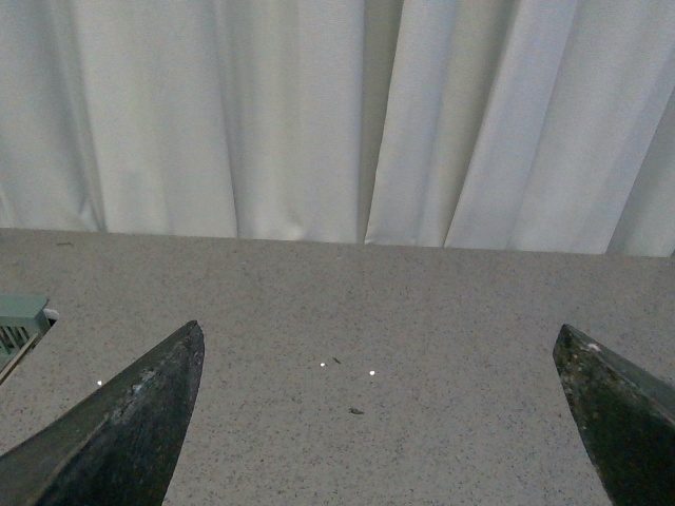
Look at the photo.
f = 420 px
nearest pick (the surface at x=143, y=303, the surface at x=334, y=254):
the surface at x=143, y=303
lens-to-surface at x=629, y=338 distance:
511 millimetres
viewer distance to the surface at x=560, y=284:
600 millimetres
